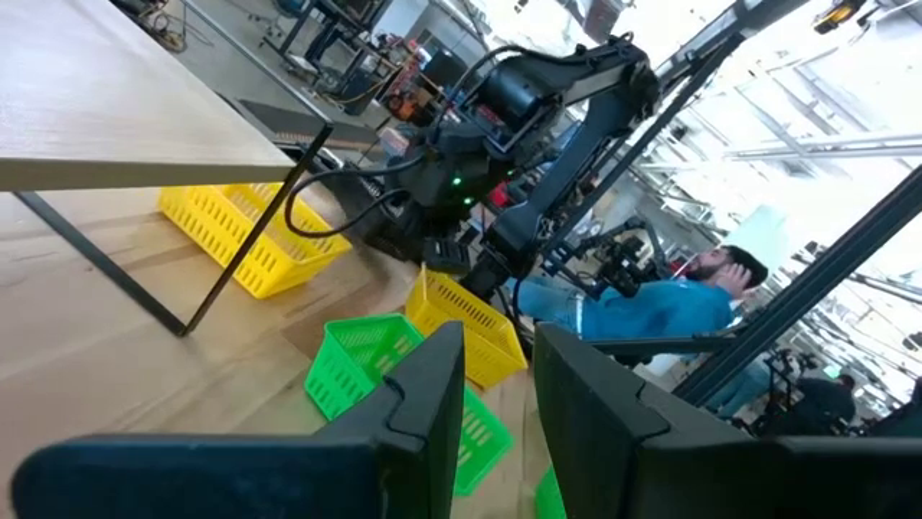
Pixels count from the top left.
The horizontal offset in the image from the tool tip to the yellow basket at <216, 211> is 22.0 cm to the left.
The forward offset of the yellow basket at <216, 211> from the gripper's fingertips along the gripper's pointing direction is 28.5 cm.
